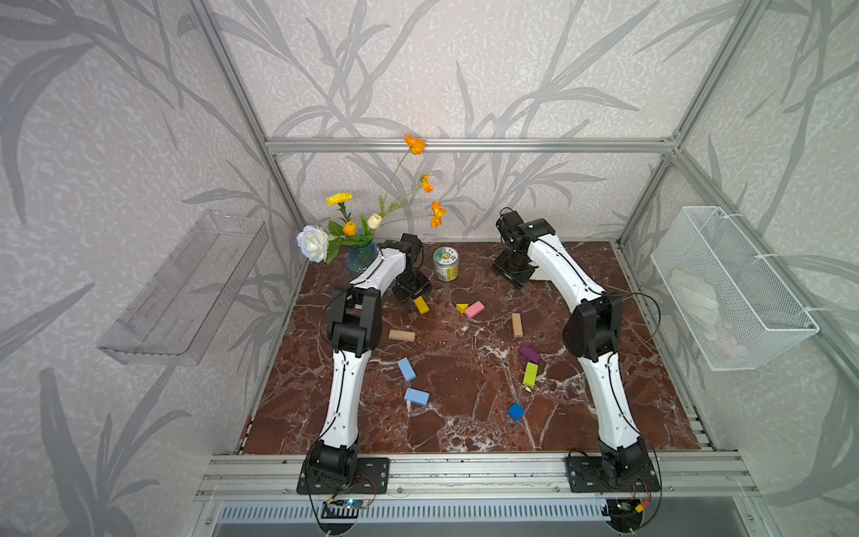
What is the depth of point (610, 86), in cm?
86.5
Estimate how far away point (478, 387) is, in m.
0.891
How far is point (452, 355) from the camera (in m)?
0.949
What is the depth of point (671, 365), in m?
0.968
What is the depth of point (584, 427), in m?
0.827
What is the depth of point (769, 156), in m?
0.707
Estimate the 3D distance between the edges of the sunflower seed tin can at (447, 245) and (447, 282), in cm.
12.3
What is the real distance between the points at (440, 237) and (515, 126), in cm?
48.7
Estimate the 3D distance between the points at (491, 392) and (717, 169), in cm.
82.0
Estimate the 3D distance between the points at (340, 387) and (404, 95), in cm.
73.8
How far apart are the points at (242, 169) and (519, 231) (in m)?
0.761
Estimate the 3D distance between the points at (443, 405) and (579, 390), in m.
0.367
